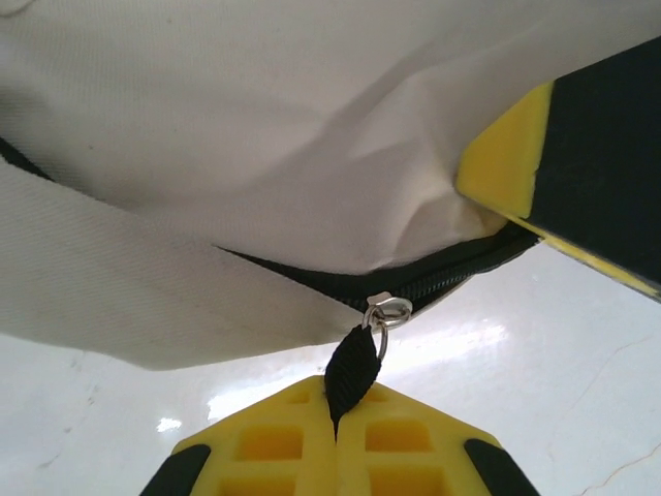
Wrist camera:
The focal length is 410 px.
Along the viewing direction, how far away is the point at column 394, row 395? (in m)
approx. 0.079 m
Relative to the camera, is the point at column 488, row 443 nearer than the point at column 484, row 71?
yes
How far into the scene is the point at column 452, row 210, counting from the camera? (in m)
approx. 0.164 m
